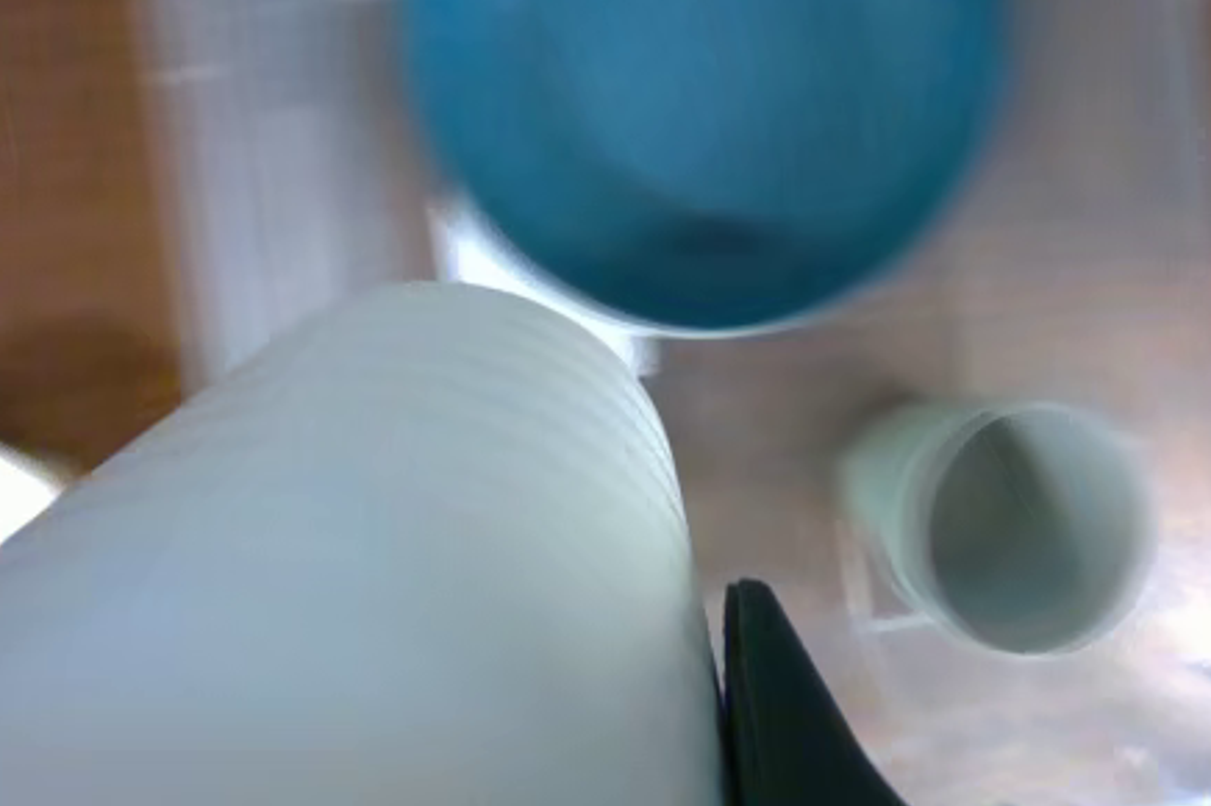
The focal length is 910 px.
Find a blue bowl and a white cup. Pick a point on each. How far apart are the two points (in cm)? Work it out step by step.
Blue bowl: pixel (704, 15), depth ≈ 34.5 cm
White cup: pixel (995, 490), depth ≈ 37.1 cm
Gap in the image plane ≈ 22.2 cm
Depth gap = 37.1 - 34.5 = 2.6 cm
Total distance = √(gap in the image plane² + depth gap²) = √(22.2² + 2.6²) = 22.4 cm
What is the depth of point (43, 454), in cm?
34.5
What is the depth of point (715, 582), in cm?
37.4
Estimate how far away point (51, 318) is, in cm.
34.5
